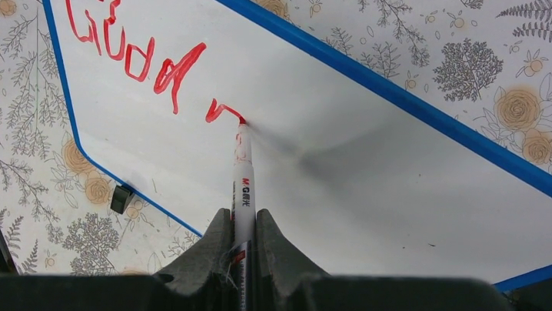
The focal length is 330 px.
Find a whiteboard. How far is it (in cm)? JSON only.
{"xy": [390, 203], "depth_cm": 16.9}
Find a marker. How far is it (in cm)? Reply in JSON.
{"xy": [244, 212], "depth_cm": 12.9}
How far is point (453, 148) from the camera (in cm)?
13.5
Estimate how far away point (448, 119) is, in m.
0.13
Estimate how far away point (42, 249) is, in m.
0.34
